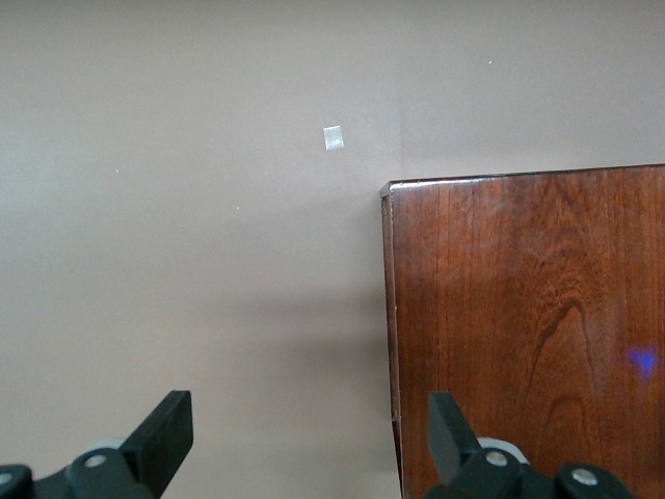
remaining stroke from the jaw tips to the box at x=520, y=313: 0.192 m
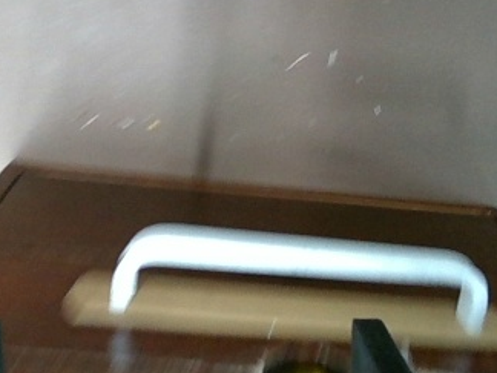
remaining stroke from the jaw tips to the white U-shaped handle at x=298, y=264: 0.089 m
